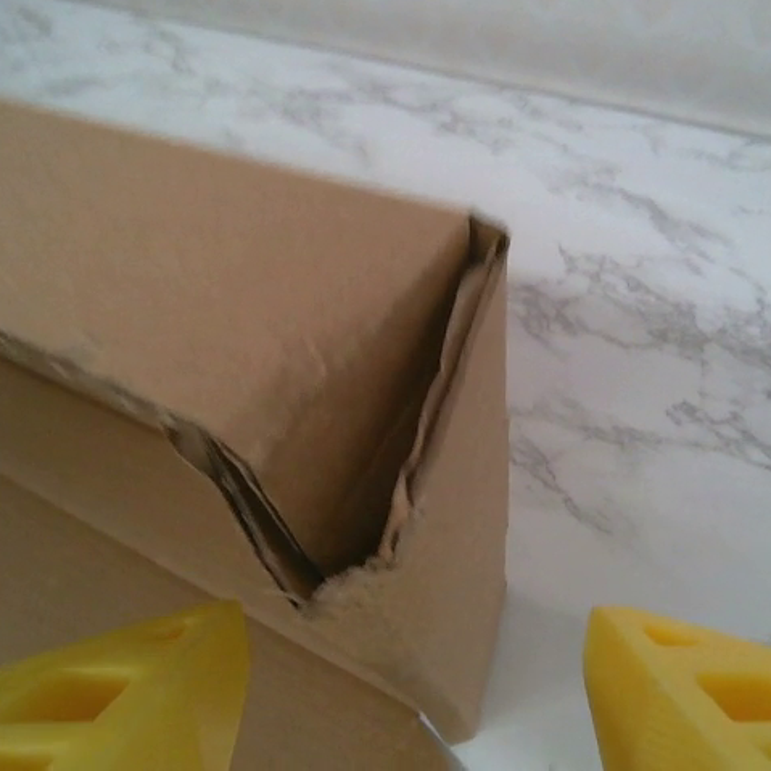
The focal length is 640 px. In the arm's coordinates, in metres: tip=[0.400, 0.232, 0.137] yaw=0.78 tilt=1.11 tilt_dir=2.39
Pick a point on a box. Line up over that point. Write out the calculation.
Box: at (197, 372)
Where the gripper would land: (447, 764)
Error right in the image ≈ -0.021 m
Error up in the image ≈ 0.015 m
Image right, in the arm's axes = (cos(yaw), sin(yaw)) = (cos(0.78), sin(0.78)) = (0.711, 0.703)
Image up, in the arm's axes = (-sin(yaw), cos(yaw)) = (-0.703, 0.711)
Move = error right × image right + error up × image up = -0.021 × (0.711, 0.703) + 0.015 × (-0.703, 0.711) = (-0.025, -0.004) m
Target = tip + move = (0.400, 0.232) + (-0.025, -0.004) = (0.375, 0.228) m
Length of the move = √((-0.025)² + (-0.004)²) = 0.025 m
Already lined up (within 0.02 m)? 0.025 ≥ 0.02, so no
